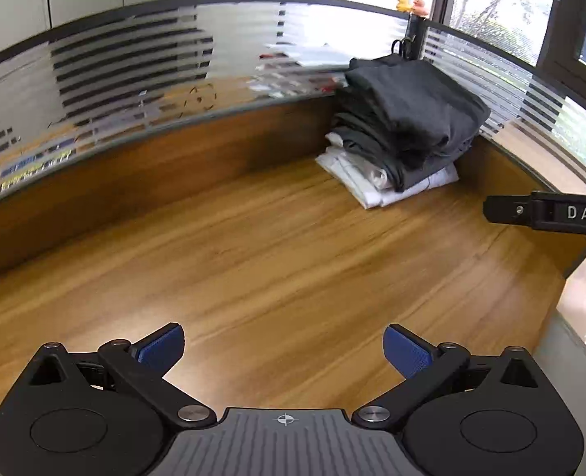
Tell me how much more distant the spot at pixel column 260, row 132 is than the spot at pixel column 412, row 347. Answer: 0.421m
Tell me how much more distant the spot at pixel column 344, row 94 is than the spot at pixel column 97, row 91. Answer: 0.224m
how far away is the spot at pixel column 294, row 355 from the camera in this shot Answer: 0.345m
